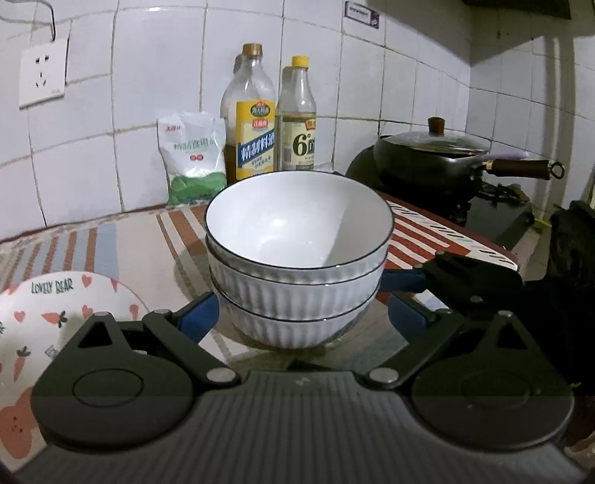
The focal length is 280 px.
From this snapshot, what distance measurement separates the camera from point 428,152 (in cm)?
46.9

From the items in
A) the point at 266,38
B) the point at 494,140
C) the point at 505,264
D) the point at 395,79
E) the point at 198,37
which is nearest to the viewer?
the point at 505,264

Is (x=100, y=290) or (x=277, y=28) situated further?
(x=277, y=28)

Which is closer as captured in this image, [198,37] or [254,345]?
[254,345]

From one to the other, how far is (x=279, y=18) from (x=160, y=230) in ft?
1.411

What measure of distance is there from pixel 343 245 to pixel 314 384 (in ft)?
0.527

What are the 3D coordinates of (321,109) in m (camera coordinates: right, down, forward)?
(0.045, -0.257, 0.556)

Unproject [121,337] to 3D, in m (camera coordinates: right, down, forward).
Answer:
(-0.056, 0.034, 0.069)

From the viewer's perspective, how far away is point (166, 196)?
0.439 m

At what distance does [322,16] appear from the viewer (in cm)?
45.4

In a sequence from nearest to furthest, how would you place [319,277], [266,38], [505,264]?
[319,277] < [505,264] < [266,38]

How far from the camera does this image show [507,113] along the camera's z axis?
806 millimetres

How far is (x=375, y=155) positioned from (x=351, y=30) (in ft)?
0.996

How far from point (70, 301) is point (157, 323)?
0.147 m

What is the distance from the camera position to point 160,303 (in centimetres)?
21.9

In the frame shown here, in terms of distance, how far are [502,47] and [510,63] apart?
3.15 inches

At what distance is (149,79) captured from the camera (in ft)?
1.120

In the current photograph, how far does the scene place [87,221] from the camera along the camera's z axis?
35.6cm

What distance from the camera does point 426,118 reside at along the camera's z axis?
0.788 m

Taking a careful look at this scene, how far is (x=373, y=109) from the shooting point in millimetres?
642

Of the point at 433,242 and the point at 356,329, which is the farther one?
the point at 433,242

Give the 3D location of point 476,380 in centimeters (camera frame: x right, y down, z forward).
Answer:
(4.3, 3.6, 5.0)

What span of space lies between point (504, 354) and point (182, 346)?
9.4cm
